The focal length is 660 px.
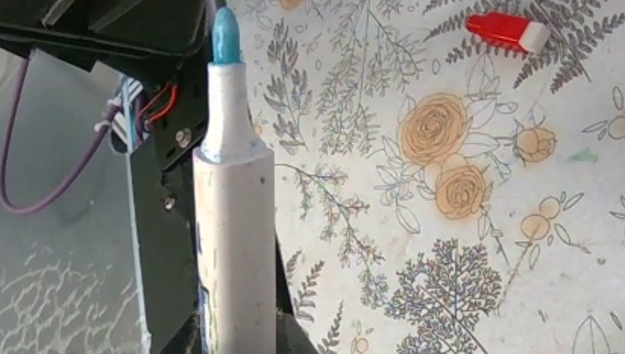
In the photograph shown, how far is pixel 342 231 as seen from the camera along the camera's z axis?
1.198ft

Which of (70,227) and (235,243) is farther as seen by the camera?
(70,227)

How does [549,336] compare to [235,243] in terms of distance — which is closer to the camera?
[235,243]

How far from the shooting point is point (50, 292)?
56.5 cm

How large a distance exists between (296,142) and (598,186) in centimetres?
18.6

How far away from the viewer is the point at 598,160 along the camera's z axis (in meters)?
0.286

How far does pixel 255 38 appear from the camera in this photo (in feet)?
1.587

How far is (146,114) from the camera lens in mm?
531

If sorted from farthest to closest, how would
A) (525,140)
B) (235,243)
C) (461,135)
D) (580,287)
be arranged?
1. (461,135)
2. (525,140)
3. (580,287)
4. (235,243)

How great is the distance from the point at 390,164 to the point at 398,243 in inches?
1.79

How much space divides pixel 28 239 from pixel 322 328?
16.10 inches

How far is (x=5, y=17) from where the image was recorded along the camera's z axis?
0.136m

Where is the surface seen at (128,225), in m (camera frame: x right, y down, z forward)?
(-0.148, 0.039, 0.512)

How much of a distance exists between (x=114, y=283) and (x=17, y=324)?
17.0 cm

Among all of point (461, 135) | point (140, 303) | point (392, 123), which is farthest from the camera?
point (140, 303)

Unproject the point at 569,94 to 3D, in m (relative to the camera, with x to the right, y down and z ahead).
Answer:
(0.112, -0.035, 0.305)

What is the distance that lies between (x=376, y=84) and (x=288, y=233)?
9.9cm

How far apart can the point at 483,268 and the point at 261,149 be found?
8.85 inches

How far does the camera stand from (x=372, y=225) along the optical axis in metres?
0.353

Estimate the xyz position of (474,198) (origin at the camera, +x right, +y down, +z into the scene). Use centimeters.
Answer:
(7.5, 1.1, 31.8)

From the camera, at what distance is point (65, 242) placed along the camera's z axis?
0.578 meters

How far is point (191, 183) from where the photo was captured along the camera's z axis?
47.3cm

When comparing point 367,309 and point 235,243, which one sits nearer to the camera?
point 235,243
